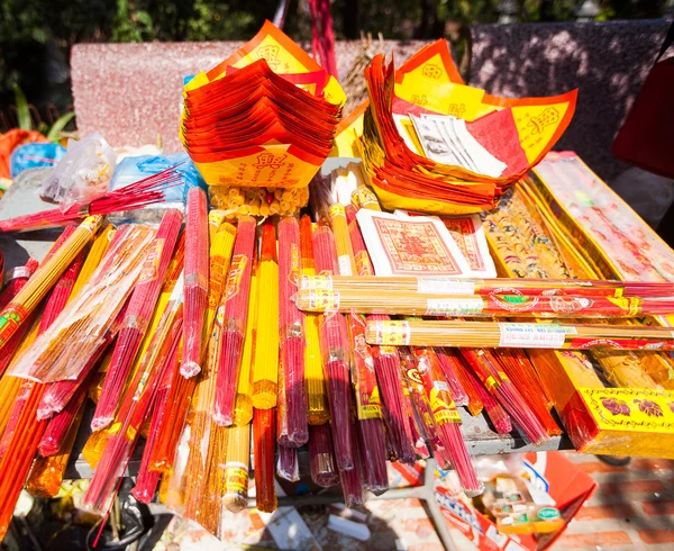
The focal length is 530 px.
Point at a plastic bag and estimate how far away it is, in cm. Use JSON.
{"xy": [81, 172], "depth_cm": 97.4}
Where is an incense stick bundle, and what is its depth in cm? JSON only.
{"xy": [335, 357], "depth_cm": 66.1}
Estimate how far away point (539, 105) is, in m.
0.998
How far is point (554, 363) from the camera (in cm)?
69.8
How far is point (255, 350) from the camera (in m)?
0.684
